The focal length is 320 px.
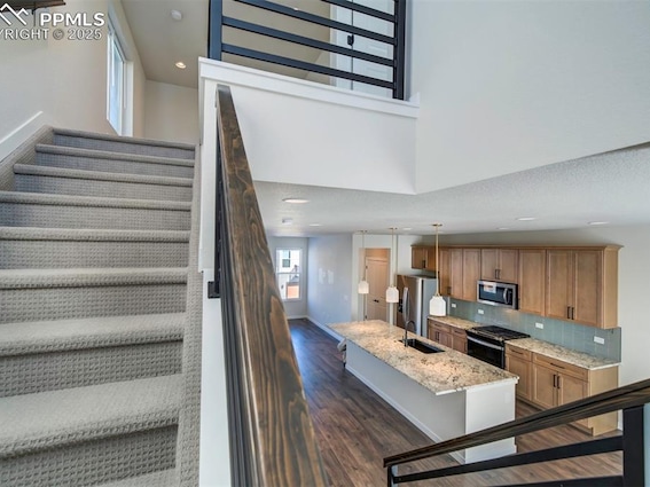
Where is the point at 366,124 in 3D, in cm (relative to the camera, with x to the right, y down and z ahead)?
(19, -54, 143)

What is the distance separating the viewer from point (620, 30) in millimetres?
787

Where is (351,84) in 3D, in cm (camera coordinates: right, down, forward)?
(23, -137, 273)

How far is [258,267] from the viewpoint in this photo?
502mm

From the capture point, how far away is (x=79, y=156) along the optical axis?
210 cm

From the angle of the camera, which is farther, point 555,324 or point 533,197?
point 555,324

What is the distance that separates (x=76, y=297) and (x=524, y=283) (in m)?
5.47

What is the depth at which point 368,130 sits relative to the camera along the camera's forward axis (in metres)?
1.44

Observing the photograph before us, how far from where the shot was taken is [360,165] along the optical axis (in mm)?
1423

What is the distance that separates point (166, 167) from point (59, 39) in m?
1.17

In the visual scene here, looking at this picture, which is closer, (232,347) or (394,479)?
(232,347)

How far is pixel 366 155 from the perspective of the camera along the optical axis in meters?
1.43

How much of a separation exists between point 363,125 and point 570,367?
442 cm

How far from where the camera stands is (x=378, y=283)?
722cm

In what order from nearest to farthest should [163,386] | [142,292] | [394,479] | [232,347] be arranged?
[232,347], [163,386], [142,292], [394,479]

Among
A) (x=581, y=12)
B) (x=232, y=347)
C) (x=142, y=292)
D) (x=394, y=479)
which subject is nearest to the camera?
(x=232, y=347)

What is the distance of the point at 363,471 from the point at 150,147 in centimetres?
371

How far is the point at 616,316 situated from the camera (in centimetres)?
398

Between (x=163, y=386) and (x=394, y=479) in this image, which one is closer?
(x=163, y=386)

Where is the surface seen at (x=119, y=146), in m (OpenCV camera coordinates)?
(-1.59, -0.75, 2.48)

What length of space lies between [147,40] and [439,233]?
5637 millimetres

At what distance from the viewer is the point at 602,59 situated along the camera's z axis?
2.71 ft

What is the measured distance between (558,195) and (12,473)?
2.26 m
